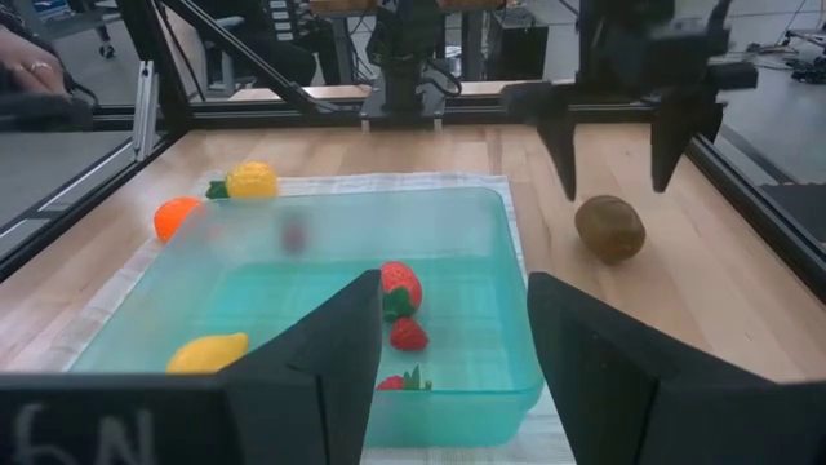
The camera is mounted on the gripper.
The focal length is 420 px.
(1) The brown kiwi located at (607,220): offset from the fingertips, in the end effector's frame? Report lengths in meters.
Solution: 0.155 m right, 0.059 m down, 0.238 m forward
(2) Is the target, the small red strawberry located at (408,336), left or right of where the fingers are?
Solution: left
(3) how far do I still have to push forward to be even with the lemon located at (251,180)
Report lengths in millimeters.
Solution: 335 mm
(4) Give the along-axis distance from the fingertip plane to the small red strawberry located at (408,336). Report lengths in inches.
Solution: 6.0 in
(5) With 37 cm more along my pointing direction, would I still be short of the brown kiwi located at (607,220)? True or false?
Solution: false
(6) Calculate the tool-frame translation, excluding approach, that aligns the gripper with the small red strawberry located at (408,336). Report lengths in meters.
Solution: 0.012 m left, 0.115 m down
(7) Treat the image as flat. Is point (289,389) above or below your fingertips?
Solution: below
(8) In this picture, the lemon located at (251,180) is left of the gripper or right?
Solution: left
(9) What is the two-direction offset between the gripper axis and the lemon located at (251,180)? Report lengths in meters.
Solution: 0.179 m left, 0.048 m down
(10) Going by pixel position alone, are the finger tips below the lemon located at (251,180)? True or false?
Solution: true
